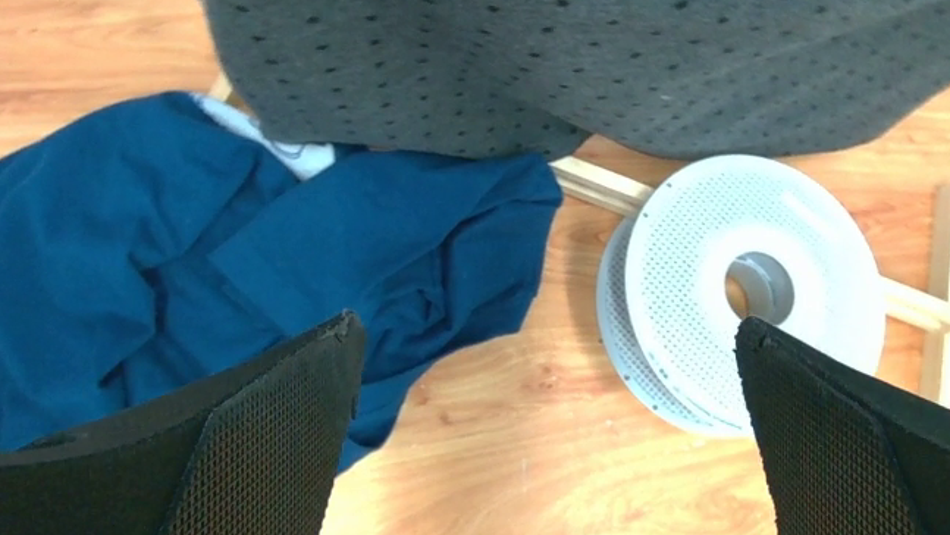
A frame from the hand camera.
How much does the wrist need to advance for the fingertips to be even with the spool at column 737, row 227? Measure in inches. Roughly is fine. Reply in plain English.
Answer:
Projected onto the approach axis, the distance from the fingertips to the spool at column 737, row 227 comes to 8 inches.
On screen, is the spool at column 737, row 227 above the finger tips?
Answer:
Yes.
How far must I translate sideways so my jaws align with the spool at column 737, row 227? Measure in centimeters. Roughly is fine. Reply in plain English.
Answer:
Laterally, the spool at column 737, row 227 lies away from the gripper tips by 13 centimeters right.
